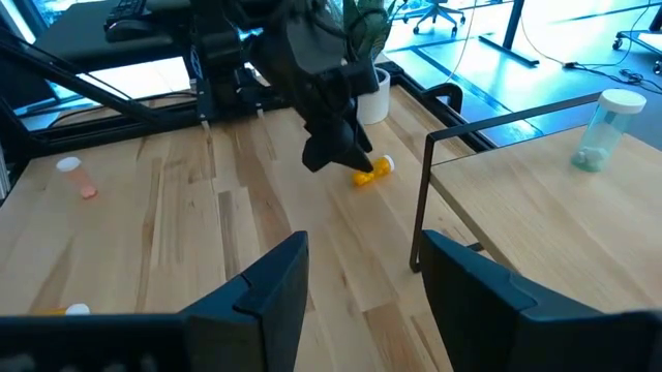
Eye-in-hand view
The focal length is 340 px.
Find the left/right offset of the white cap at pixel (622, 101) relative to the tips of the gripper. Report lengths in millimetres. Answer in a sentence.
In the left-right direction, the white cap at pixel (622, 101) is displaced from the claw by 192 millimetres to the right.
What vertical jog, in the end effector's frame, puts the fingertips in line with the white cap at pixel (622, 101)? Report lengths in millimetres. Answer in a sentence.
The TCP, moving up or down in the gripper frame to center on the white cap at pixel (622, 101), needs to go 29 millimetres up.
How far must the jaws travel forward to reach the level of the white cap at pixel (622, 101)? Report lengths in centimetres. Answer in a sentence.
The remaining forward travel before the fingers are even with the white cap at pixel (622, 101) is 14.8 centimetres.
